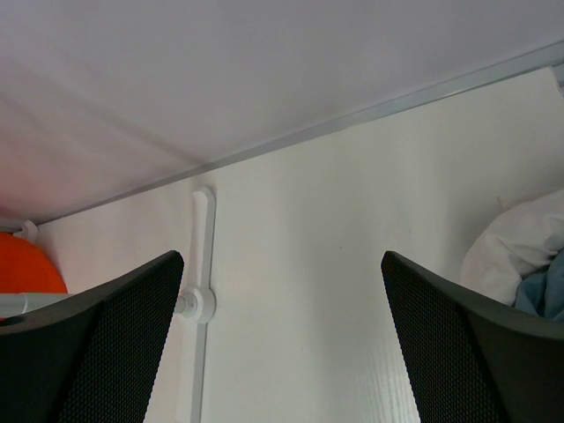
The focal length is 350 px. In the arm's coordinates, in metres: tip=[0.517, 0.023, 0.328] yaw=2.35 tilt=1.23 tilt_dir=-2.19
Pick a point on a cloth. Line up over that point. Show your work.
Cloth: at (541, 290)
Spot straight below the gripper: (398, 296)
Error right in the image: about 0.128 m
Error up in the image: about -0.006 m
Image right, in the arm's axes = (cos(yaw), sin(yaw)) = (cos(2.35), sin(2.35)) = (-0.703, 0.711)
Image up, in the arm's axes = (-sin(yaw), cos(yaw)) = (-0.711, -0.703)
Move = error right * image right + error up * image up = 0.128 * (-0.703, 0.711) + (-0.006) * (-0.711, -0.703) = (-0.086, 0.095) m
New position = tip + move = (0.517, 0.023) + (-0.086, 0.095) = (0.431, 0.118) m
Distance to move = sqrt((-0.086)^2 + 0.095^2) = 0.128 m
Lined up already (within 0.02 m)? 0.128 >= 0.02, so no
